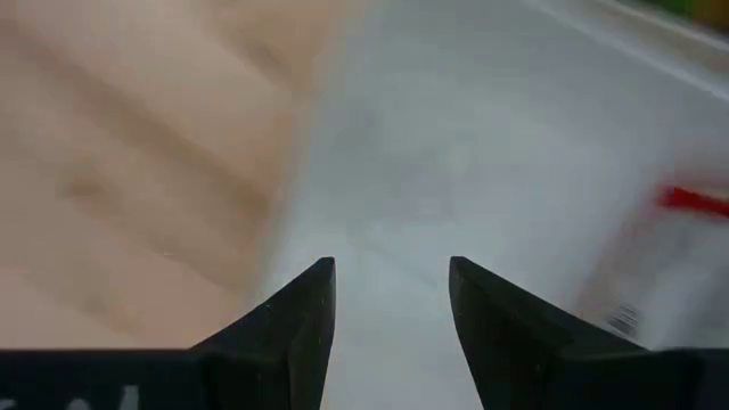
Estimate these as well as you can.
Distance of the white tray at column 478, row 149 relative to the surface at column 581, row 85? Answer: 5.1 centimeters
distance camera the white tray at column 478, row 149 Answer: 15.9 centimeters
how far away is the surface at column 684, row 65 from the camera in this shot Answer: 15.6 centimeters
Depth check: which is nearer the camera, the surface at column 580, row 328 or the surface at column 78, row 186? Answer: the surface at column 580, row 328
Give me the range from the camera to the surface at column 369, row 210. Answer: 16.2 centimeters
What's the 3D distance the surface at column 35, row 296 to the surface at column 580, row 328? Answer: 20.8 centimeters
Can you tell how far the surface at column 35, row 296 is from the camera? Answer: 16.1 centimeters
